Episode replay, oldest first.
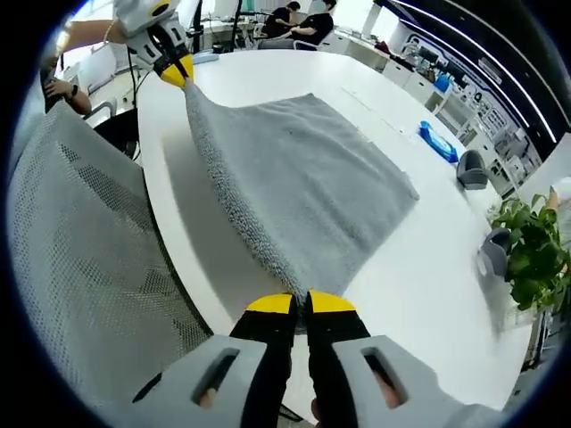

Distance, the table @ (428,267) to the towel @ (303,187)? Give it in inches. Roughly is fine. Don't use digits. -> Ten inches.
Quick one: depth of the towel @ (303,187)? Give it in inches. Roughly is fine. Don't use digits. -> Ten inches.
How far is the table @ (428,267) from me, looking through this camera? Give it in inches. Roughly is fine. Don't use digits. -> Ten inches.
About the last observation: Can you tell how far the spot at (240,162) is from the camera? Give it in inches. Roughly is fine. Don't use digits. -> Ten inches.
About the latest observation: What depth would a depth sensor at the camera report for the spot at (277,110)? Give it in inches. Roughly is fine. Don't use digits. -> Fourteen inches.
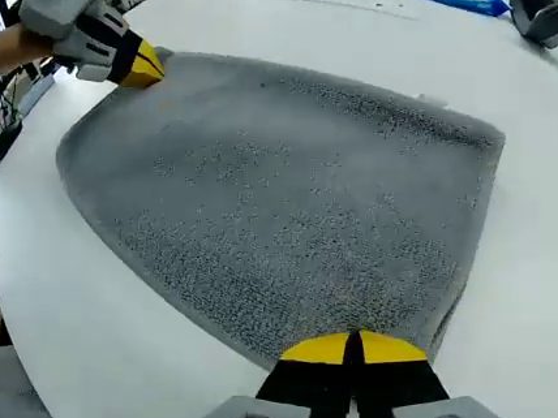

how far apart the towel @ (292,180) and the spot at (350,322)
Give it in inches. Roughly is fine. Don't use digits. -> Three inches.
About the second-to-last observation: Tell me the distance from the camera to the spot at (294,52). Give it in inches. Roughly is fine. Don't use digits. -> Twenty-six inches.
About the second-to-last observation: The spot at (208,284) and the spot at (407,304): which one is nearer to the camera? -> The spot at (208,284).
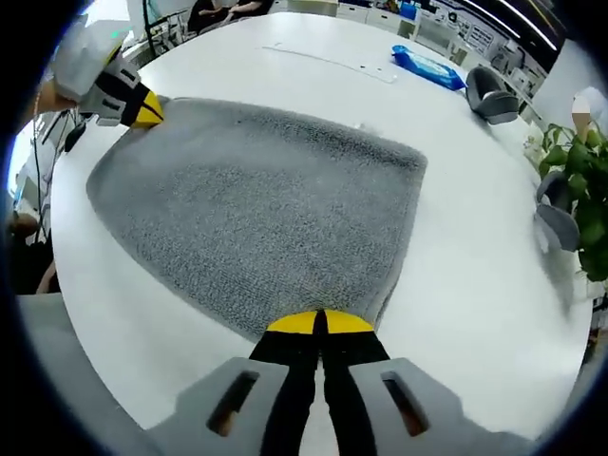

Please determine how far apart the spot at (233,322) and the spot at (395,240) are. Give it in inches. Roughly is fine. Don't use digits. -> Five inches.
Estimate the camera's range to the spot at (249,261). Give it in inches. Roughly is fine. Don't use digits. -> Five inches.
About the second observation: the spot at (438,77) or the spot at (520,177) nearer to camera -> The spot at (520,177).
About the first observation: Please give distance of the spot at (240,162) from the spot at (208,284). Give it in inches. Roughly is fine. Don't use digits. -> Seven inches.
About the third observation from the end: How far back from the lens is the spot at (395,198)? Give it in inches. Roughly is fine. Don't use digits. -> Twelve inches.
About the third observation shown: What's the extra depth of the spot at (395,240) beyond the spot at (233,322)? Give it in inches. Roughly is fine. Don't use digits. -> One inch.
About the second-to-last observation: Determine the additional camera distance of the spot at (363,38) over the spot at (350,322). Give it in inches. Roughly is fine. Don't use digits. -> Five inches.
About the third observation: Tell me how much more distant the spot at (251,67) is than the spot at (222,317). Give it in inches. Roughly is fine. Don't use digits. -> Five inches.
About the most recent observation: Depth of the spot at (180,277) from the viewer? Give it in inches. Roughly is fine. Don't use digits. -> Five inches.
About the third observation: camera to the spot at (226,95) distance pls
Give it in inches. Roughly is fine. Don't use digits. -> Eight inches.
